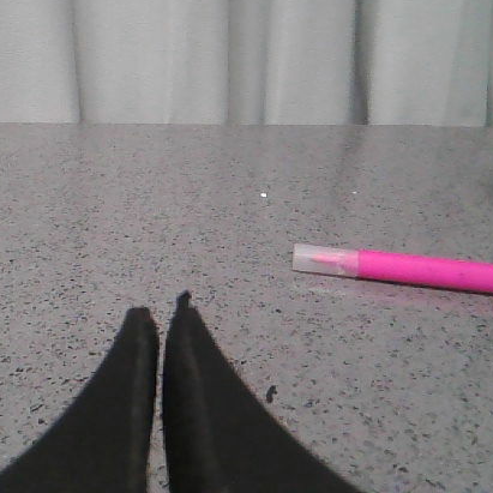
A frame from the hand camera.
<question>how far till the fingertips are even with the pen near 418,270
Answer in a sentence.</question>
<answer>Measured along the approach axis, the fingertips are short of the pen near 418,270 by 18.7 cm.</answer>
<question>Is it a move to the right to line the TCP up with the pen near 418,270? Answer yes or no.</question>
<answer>Yes</answer>
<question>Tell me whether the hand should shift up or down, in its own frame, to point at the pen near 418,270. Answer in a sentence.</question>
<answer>In the gripper frame, the vertical direction toward the pen near 418,270 is down.</answer>
